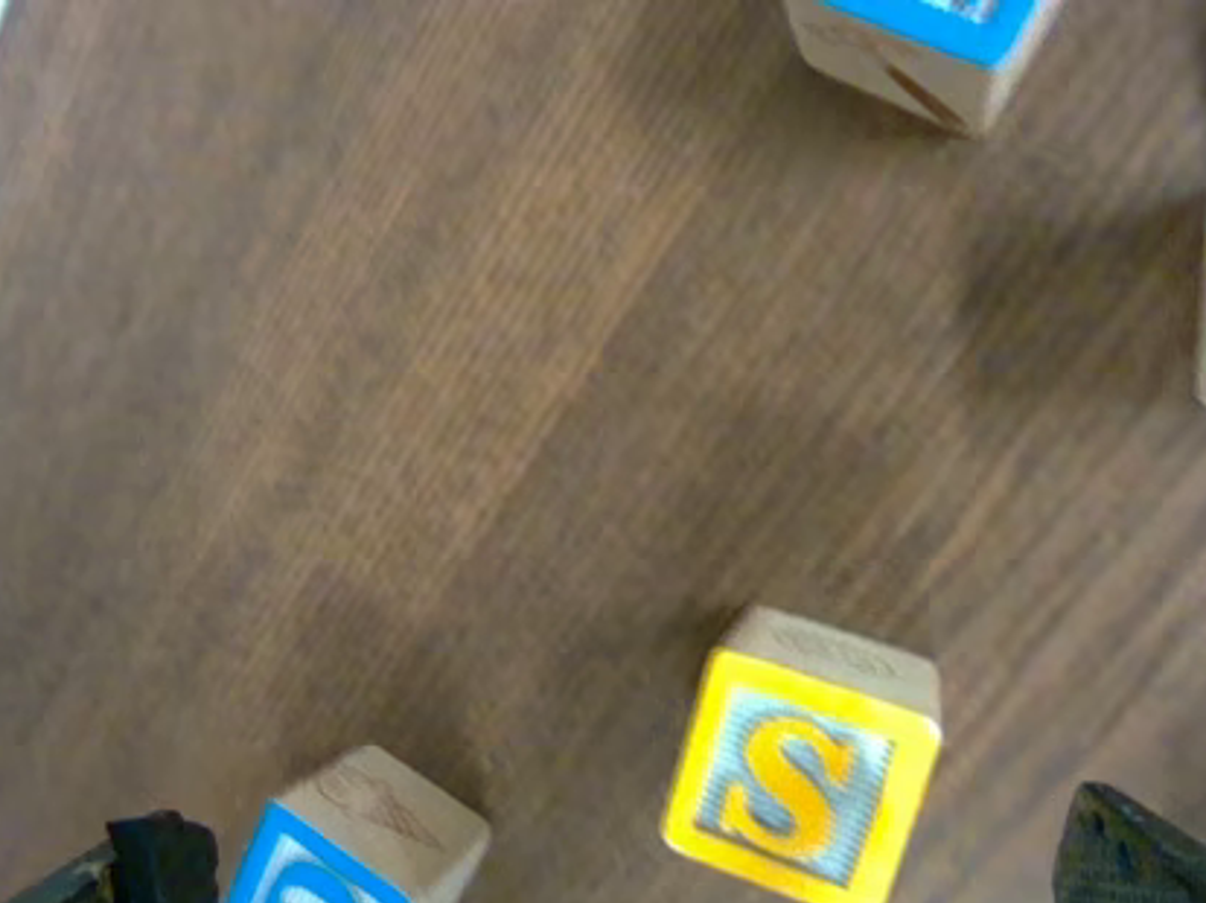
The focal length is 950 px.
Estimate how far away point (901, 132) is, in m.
0.146
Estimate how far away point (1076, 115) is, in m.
0.138
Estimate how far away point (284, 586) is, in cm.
19.3
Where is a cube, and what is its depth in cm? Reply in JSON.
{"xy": [814, 738], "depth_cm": 12.8}
